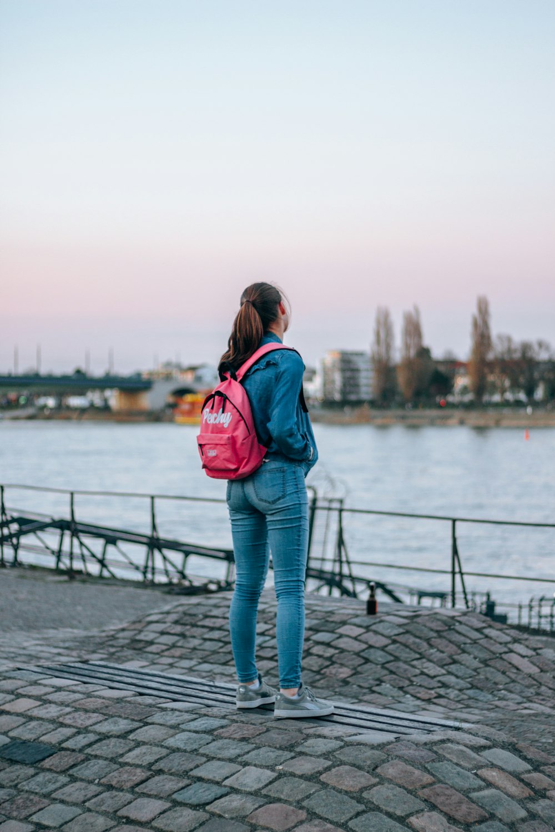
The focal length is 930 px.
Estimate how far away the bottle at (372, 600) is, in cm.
687.1
